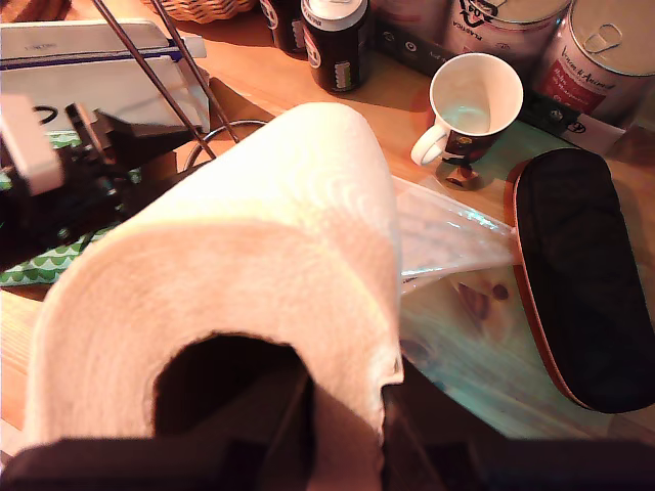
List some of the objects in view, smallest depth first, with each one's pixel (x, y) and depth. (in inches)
- pet food can: [600, 61]; 14.8 in
- black zippered case: [593, 329]; 15.5 in
- pet food can: [517, 32]; 15.7 in
- black beverage can: [338, 33]; 16.4 in
- black beverage can: [284, 16]; 18.3 in
- white mug: [474, 97]; 18.4 in
- clear plastic bag: [441, 235]; 18.4 in

